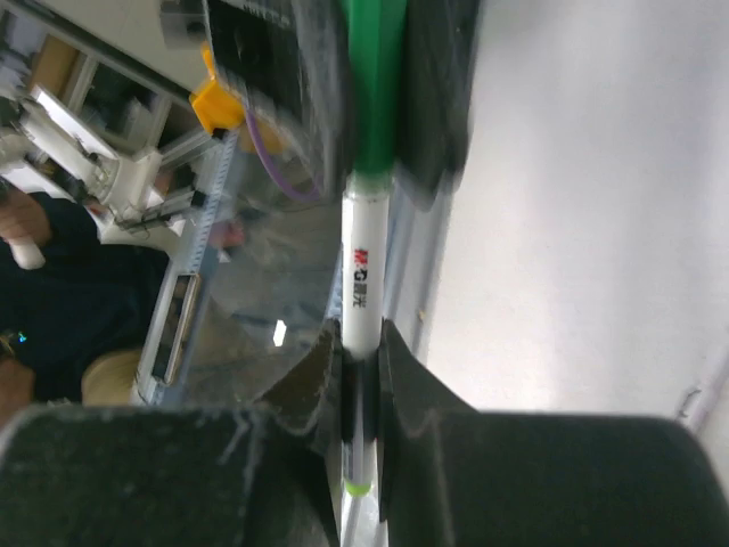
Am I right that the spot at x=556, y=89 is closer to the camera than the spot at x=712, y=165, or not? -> no
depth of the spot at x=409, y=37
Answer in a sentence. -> From where the picture was taken, the spot at x=409, y=37 is about 3.1 inches away.
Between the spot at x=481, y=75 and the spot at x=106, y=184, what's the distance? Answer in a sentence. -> From the spot at x=481, y=75 to the spot at x=106, y=184 it is 31.6 inches.
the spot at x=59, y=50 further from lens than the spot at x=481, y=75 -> yes
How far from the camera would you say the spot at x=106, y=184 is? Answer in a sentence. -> Along the camera's viewing axis, the spot at x=106, y=184 is 34.7 inches out.
